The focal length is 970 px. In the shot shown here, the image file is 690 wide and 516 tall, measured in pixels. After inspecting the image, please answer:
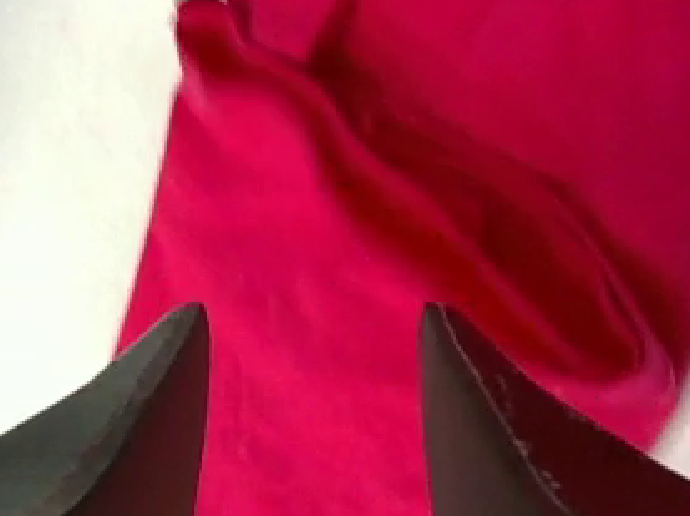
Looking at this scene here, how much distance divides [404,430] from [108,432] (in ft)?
0.725

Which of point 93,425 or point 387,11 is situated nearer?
point 93,425

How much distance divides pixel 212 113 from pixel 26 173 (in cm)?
16.2

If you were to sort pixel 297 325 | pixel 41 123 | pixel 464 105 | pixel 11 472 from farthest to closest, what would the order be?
pixel 41 123 > pixel 297 325 > pixel 464 105 > pixel 11 472

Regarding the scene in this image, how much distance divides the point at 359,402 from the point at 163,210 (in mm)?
109

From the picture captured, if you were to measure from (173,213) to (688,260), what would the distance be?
194mm

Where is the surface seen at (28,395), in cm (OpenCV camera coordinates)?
(-15.8, 6.6, 48.0)

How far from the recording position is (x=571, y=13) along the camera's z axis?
23.1 cm

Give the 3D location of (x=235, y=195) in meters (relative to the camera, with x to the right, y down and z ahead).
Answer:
(-0.038, -0.023, 0.331)

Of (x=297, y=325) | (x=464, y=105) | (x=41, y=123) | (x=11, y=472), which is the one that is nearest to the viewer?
(x=11, y=472)

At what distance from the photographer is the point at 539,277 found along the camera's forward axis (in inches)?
10.15

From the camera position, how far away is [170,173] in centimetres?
35.7

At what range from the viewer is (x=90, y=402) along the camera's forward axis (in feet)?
0.332

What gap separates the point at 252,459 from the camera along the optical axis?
1.160ft

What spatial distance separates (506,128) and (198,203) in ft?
0.438

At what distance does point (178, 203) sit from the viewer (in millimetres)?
356

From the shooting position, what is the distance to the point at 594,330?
0.251 m

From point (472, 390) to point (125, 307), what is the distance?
1.048ft

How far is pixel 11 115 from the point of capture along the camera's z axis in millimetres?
439

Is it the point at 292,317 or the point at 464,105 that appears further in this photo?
the point at 292,317

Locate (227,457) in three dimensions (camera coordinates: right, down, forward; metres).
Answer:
(-0.043, 0.070, 0.350)

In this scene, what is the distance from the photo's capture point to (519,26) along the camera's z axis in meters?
0.241

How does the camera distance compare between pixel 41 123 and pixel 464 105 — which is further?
pixel 41 123
